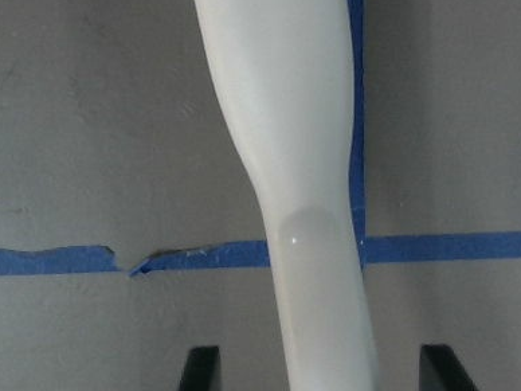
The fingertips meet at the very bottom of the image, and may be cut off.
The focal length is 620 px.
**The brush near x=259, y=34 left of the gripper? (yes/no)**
Yes

